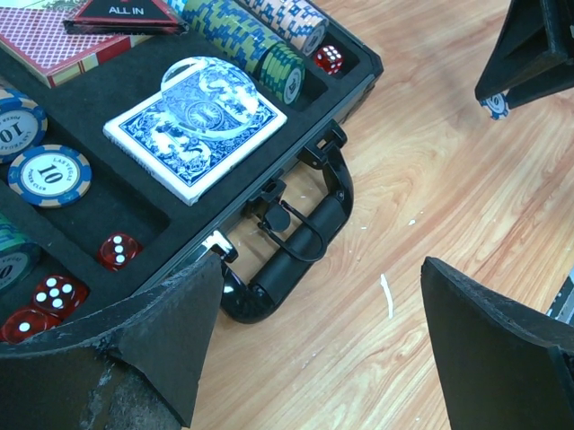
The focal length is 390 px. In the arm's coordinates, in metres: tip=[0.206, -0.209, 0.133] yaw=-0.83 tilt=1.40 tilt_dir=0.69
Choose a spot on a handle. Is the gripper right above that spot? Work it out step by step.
Handle: at (252, 301)
Where the gripper would land: (267, 332)
Gap right in the image ≈ -0.013 m
Gap up in the image ≈ 0.012 m
Image right, in the arm's axes = (cos(yaw), sin(yaw)) = (cos(-0.83), sin(-0.83)) = (0.675, -0.738)
Image up, in the arm's axes = (-sin(yaw), cos(yaw)) = (0.738, 0.675)
Move = gap right * image right + gap up * image up = -0.013 * (0.675, -0.738) + 0.012 * (0.738, 0.675) = (0.000, 0.018) m
Goal = tip + move = (0.206, -0.209) + (0.000, 0.018) = (0.206, -0.191) m
Length of the move = sqrt(0.000^2 + 0.018^2) = 0.018 m
Lined up (within 0.02 m)? 0.018 < 0.02, so yes
